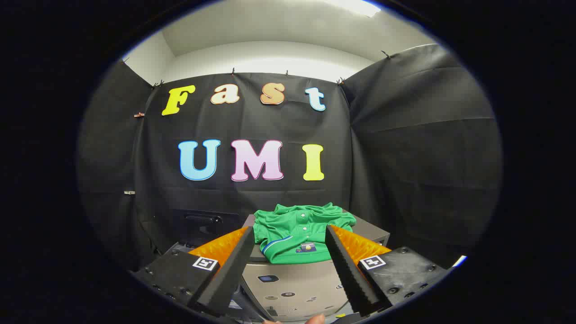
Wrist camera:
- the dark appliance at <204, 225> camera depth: 51.0 cm.
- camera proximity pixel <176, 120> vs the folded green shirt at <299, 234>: The folded green shirt at <299, 234>.
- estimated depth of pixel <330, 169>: 111.3 cm.
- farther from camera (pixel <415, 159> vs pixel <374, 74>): Pixel <374, 74>.
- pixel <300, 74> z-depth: 115.8 cm.
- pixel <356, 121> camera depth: 108.7 cm.
